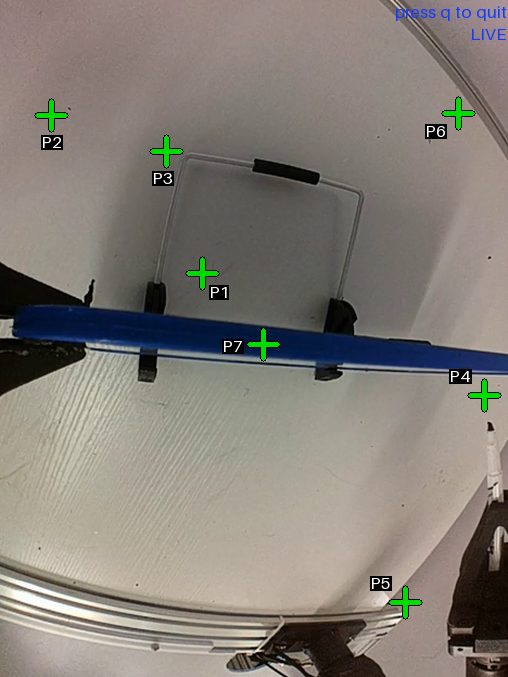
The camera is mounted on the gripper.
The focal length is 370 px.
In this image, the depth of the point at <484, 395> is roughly 46.2 cm.
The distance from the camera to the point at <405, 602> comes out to 55.7 cm.
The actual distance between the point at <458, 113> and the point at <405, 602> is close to 81.9 cm.
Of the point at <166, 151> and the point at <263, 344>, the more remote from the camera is the point at <166, 151>.
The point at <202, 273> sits 27.9 cm from the camera.
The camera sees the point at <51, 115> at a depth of 20.6 cm.
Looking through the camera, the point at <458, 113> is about 32.9 cm away.
